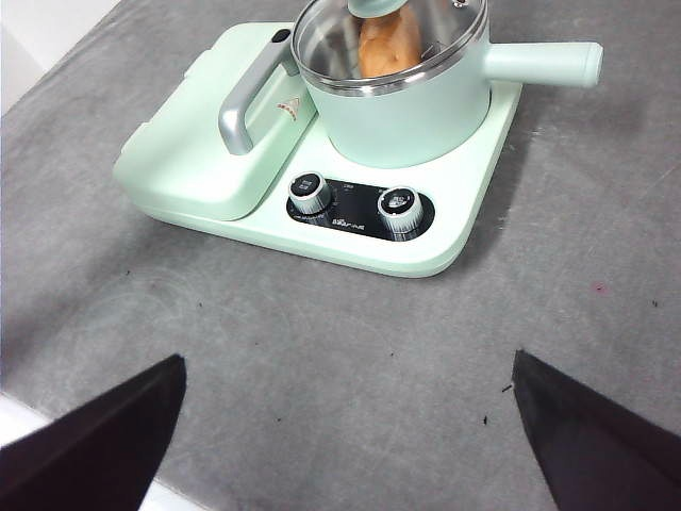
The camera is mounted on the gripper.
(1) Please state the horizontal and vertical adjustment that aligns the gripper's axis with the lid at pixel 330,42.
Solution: Left: 16 mm and up: 92 mm.
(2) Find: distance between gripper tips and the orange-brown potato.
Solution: 329 mm.
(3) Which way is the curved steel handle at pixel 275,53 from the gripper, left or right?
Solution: Left.
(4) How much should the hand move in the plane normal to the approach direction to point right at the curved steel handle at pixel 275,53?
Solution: Left: 67 mm and up: 83 mm.
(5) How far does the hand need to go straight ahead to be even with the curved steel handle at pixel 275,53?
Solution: 370 mm.
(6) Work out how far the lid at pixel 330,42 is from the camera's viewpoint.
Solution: 416 mm.
